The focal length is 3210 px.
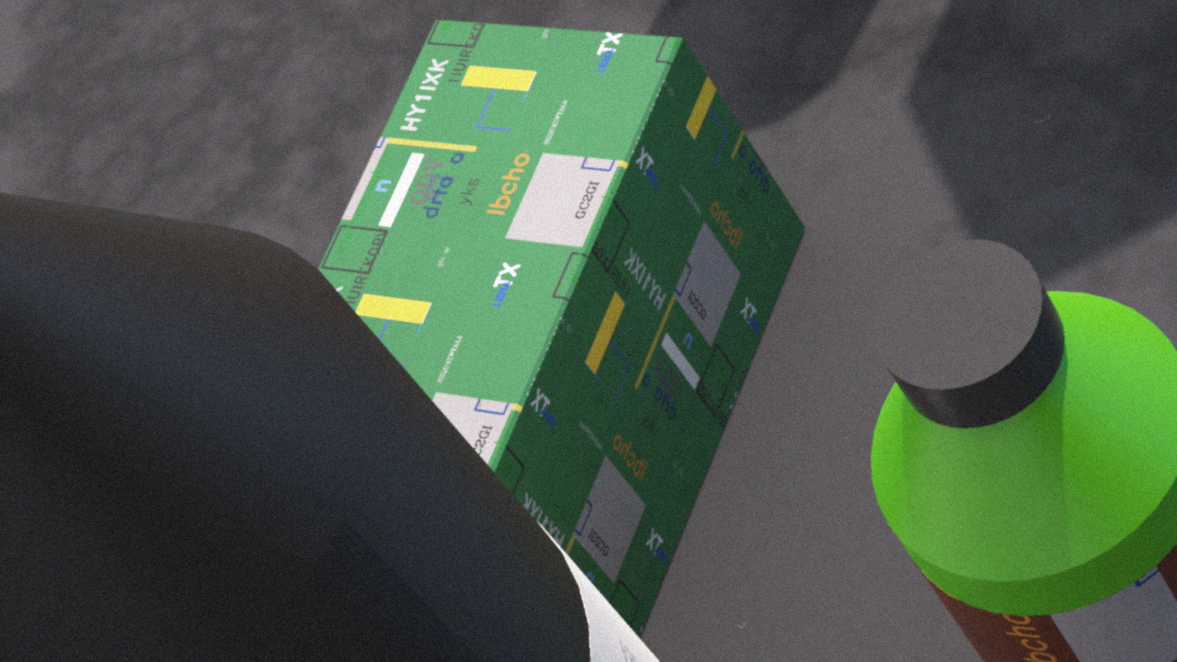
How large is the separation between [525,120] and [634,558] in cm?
9.7

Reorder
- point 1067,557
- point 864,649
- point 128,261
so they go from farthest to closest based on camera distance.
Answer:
1. point 864,649
2. point 1067,557
3. point 128,261

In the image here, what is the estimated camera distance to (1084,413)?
550mm

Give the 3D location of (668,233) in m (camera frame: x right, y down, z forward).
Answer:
(0.017, -0.021, 0.691)

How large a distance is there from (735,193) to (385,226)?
0.079m

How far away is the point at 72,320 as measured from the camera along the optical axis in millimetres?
425

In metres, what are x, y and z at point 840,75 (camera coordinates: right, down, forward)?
(0.060, -0.061, 0.763)

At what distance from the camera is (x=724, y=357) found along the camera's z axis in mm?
717

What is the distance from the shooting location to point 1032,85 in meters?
0.738

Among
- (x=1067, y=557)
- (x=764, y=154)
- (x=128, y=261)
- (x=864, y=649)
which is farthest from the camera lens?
(x=764, y=154)

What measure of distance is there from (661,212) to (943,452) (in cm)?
14.7

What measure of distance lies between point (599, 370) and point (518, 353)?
0.024 m

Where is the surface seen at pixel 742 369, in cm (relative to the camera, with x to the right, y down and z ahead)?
(3.5, 0.9, 72.5)

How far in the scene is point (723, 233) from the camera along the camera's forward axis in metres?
0.710

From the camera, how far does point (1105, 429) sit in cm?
55.2

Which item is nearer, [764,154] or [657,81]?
[657,81]

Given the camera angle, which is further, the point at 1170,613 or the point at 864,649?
the point at 864,649

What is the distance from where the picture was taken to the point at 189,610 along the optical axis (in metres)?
0.434

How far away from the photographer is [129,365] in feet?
1.407

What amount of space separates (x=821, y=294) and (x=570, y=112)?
81mm

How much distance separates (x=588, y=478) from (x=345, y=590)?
0.757 feet

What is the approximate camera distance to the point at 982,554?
0.560 meters

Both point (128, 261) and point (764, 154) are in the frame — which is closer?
point (128, 261)
